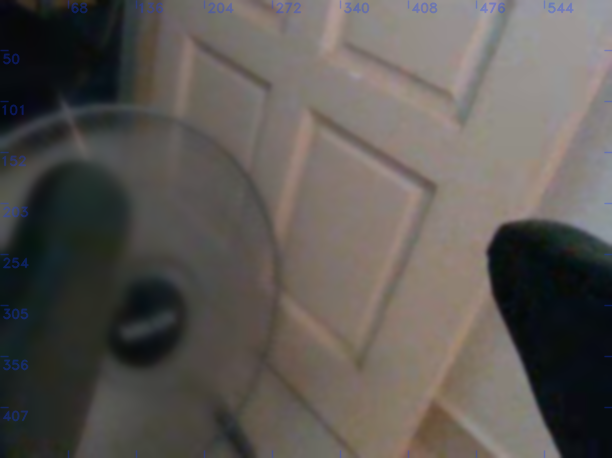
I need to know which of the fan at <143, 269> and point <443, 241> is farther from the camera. Point <443, 241>
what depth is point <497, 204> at 66.7 centimetres
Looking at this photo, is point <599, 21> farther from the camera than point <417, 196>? No
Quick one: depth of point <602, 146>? 68.4 centimetres
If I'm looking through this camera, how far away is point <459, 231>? 70.9 centimetres
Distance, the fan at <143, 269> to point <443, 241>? 35.2 centimetres
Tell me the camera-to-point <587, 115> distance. 68.4 centimetres
